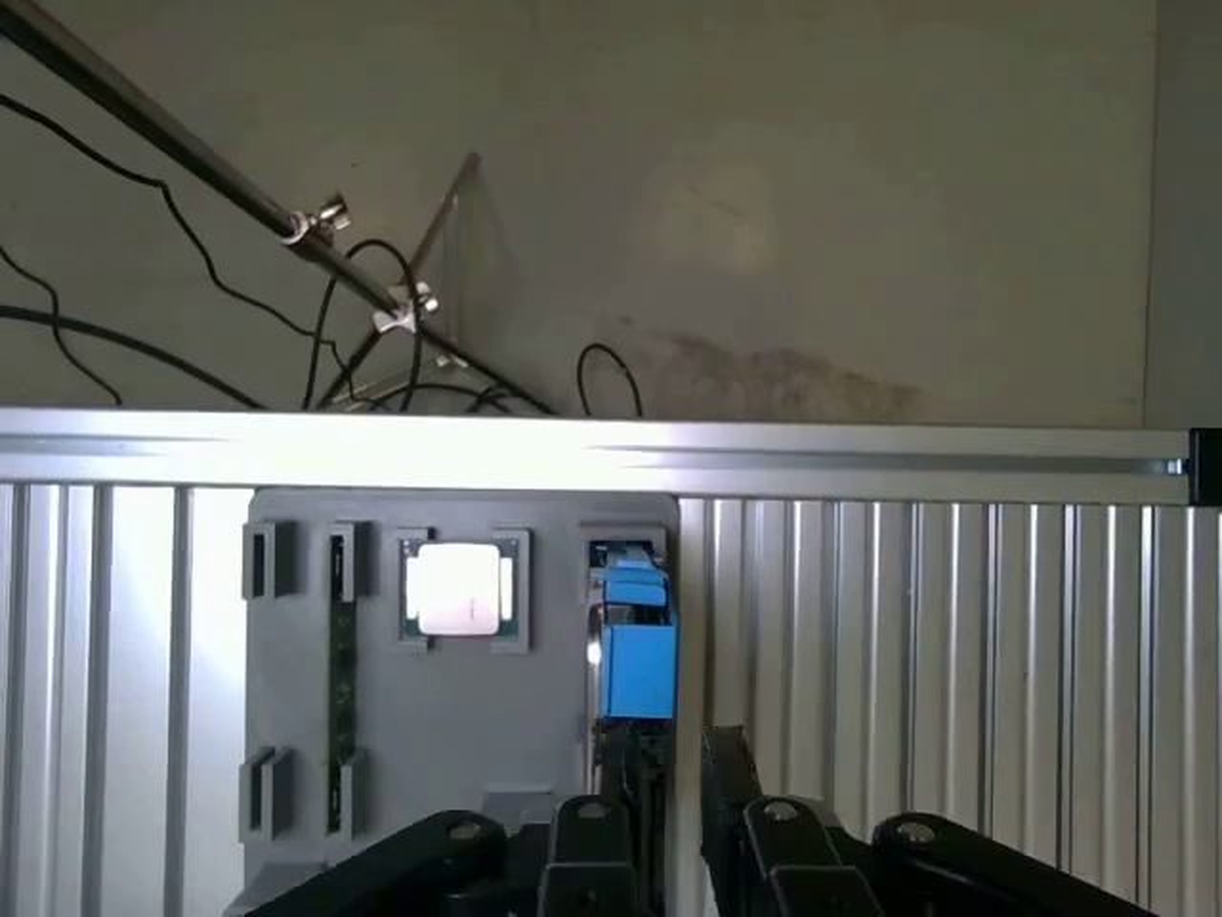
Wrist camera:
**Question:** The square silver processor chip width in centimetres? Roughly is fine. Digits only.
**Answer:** 5

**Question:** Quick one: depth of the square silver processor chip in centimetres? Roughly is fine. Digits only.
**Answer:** 35

